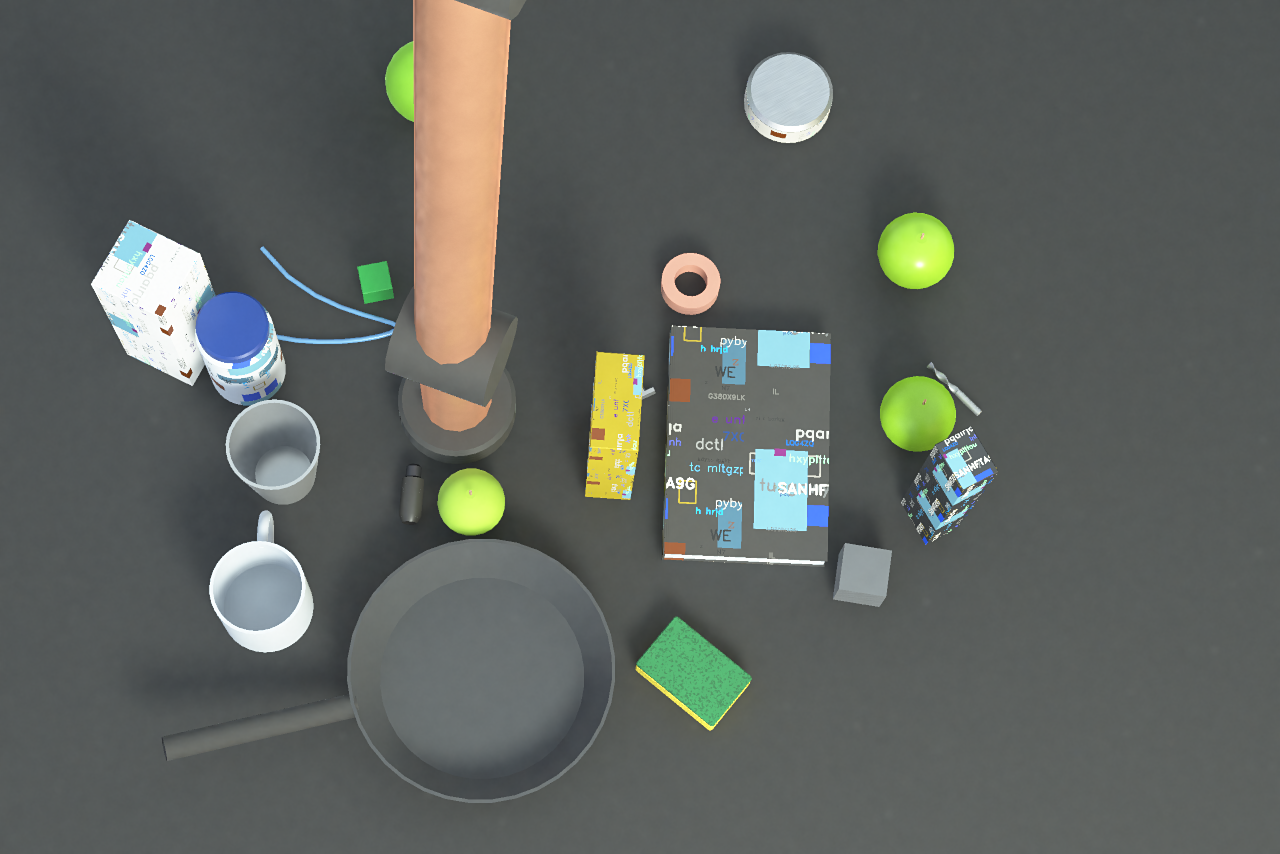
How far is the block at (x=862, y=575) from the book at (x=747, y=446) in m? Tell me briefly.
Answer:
Between the block at (x=862, y=575) and the book at (x=747, y=446), the distance is 0.16 m.
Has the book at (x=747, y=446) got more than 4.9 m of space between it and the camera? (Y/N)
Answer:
N
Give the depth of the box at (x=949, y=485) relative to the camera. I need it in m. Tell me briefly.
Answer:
In this image, the depth of the box at (x=949, y=485) is roughly 2.04 m.
